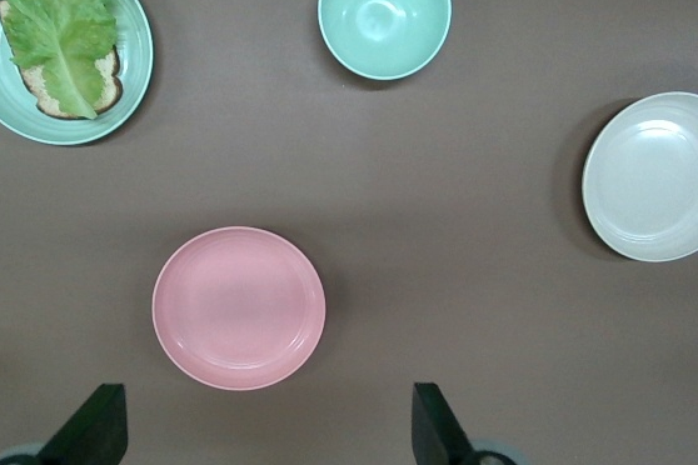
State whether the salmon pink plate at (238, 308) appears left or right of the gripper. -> left
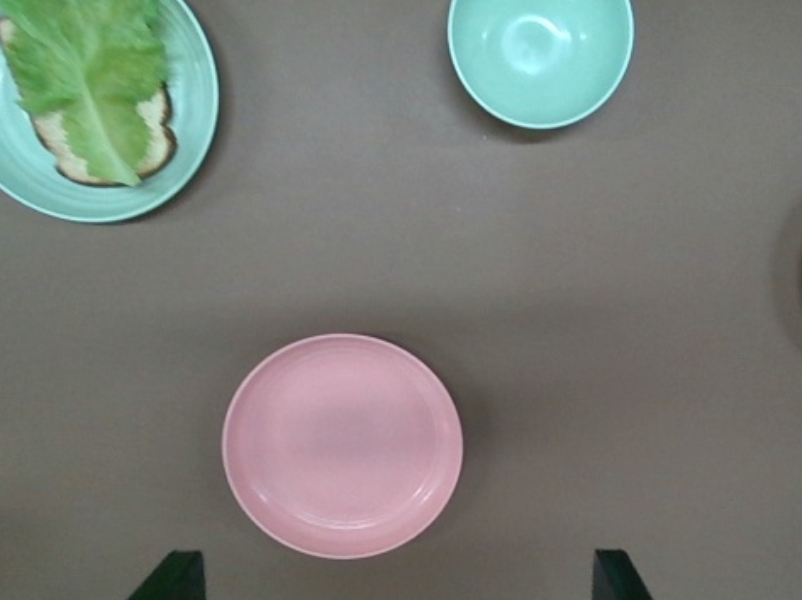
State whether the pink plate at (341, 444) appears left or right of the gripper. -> left
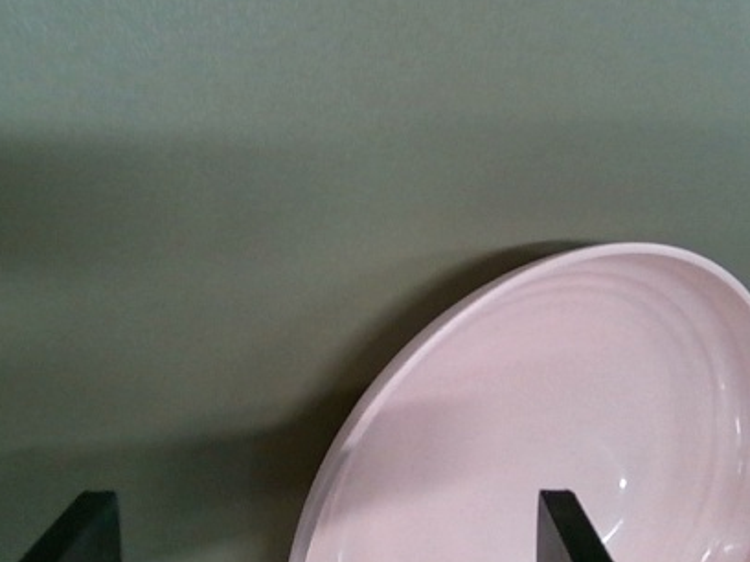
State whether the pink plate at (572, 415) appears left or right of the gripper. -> right
